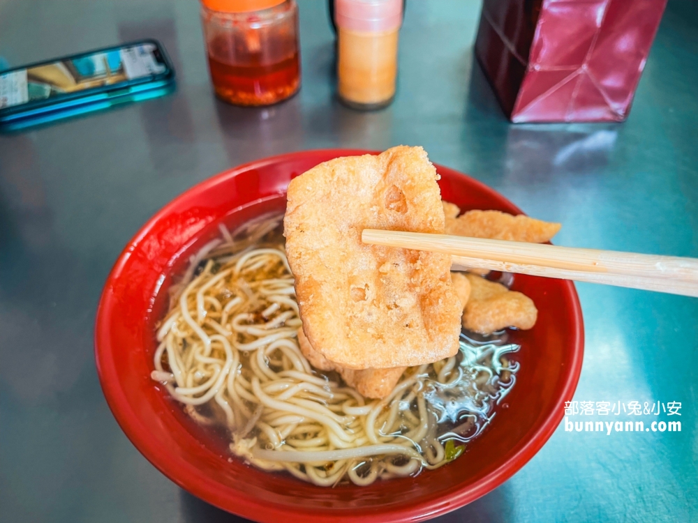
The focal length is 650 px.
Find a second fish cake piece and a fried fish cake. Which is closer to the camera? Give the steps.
Second fish cake piece: pixel (496, 307), depth ≈ 22.6 cm
Fried fish cake: pixel (366, 275), depth ≈ 19.6 cm
Compare the depths: 19.6 < 22.6
Closer to the camera: fried fish cake
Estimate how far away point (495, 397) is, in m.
0.217
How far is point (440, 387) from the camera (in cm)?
22.5
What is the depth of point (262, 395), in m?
0.225
